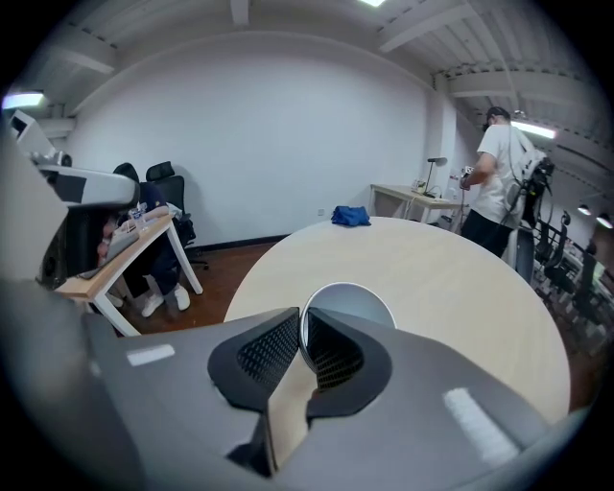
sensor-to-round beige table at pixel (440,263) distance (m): 0.33
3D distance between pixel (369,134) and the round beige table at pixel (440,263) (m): 1.86
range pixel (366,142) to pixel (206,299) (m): 2.43
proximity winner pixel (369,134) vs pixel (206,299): pixel (206,299)
